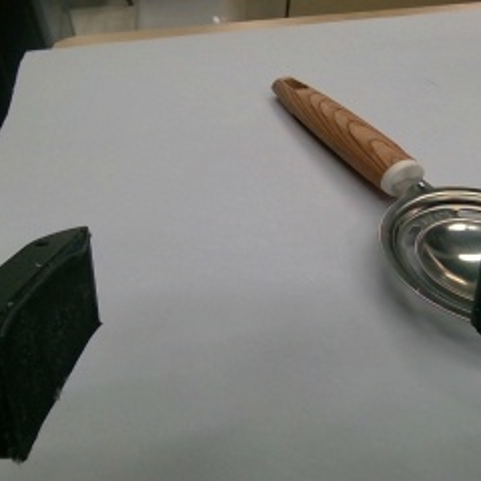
breadth of the tapered wooden utensil handle ... 1.8 centimeters
distance camera to the tapered wooden utensil handle ... 19.9 centimeters
the scoop z-depth ... 16.6 centimeters
